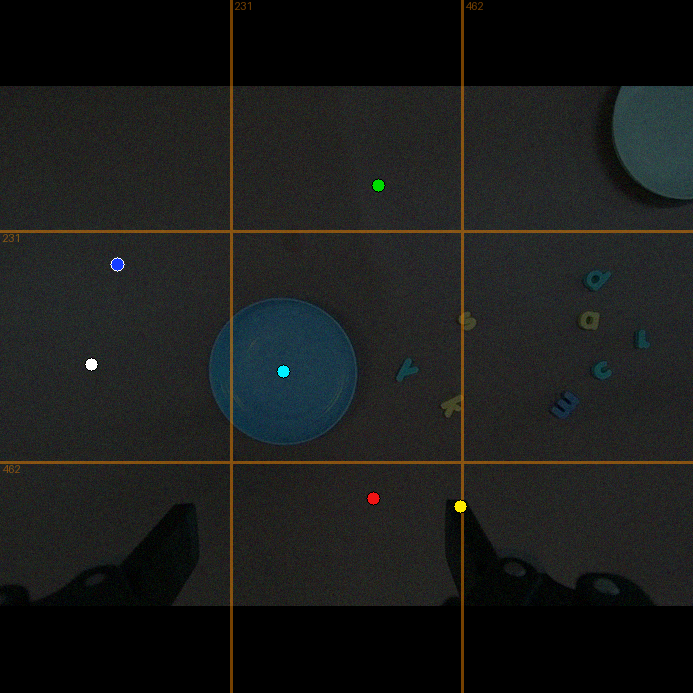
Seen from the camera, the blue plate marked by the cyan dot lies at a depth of 57.8 cm.
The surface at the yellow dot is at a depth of 14.3 cm.
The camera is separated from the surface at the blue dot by 57.0 cm.
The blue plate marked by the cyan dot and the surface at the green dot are 28.2 cm apart.
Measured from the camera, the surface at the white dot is 58.5 cm away.
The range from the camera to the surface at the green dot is 55.8 cm.
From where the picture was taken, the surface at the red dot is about 60.1 cm away.
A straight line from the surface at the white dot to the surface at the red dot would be 44.0 cm long.
